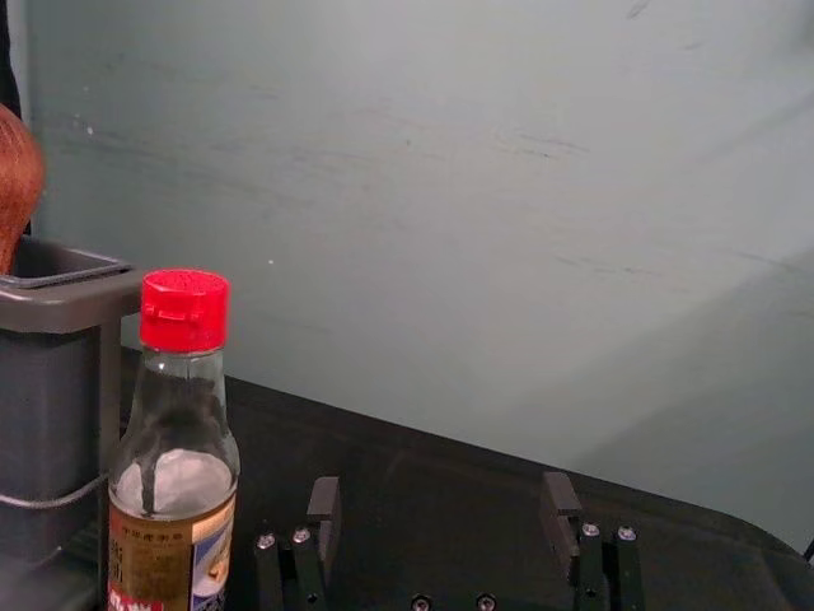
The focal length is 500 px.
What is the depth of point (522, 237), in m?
0.68
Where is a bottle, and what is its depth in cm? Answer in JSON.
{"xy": [176, 463], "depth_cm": 18.7}
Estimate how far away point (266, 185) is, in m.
0.73
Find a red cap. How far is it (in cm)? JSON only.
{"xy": [185, 302], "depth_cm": 16.9}
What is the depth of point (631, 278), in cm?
66.2
